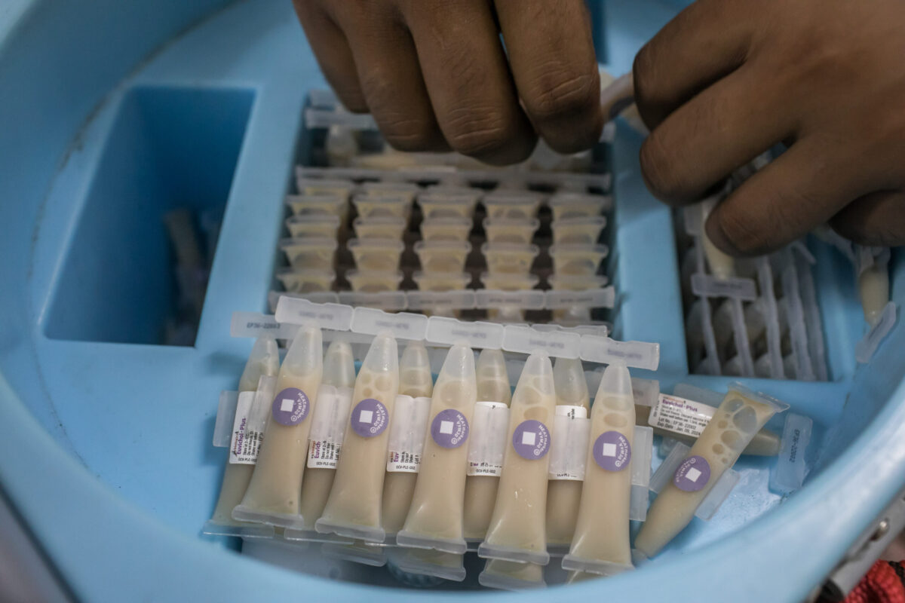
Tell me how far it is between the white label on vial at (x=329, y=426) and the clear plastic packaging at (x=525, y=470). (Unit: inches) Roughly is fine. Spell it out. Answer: two inches
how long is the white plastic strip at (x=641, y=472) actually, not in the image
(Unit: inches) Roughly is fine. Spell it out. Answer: one inch
